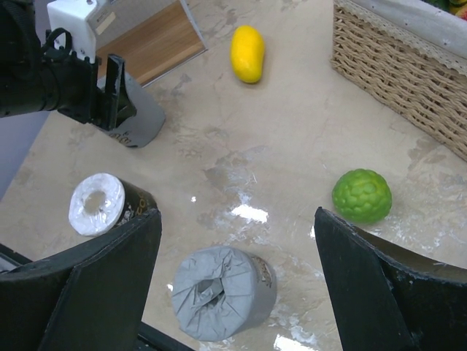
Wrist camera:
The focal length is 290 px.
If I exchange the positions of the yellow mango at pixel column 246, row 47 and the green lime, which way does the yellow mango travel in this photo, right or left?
right
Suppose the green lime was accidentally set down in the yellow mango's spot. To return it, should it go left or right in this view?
right
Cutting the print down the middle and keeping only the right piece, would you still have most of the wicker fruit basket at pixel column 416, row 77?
yes
